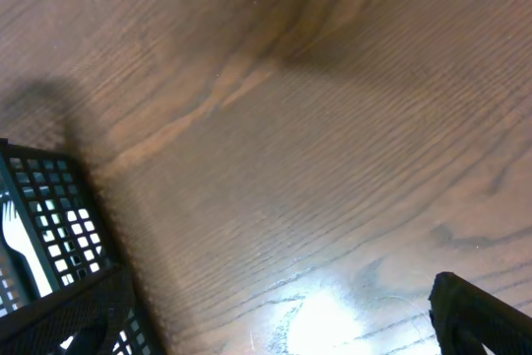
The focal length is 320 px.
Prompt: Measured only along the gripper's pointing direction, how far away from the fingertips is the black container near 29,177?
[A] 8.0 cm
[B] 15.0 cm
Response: [B]

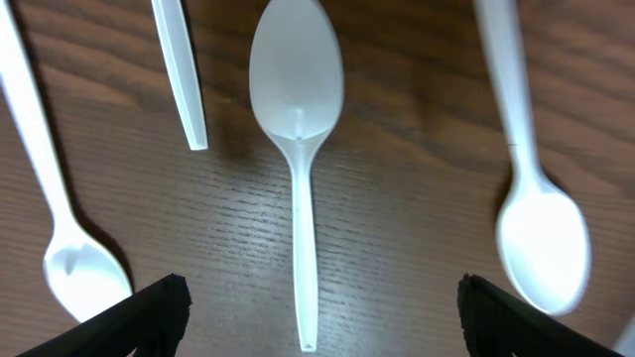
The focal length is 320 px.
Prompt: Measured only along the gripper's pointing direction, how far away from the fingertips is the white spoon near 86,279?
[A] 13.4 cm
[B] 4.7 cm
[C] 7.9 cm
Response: [B]

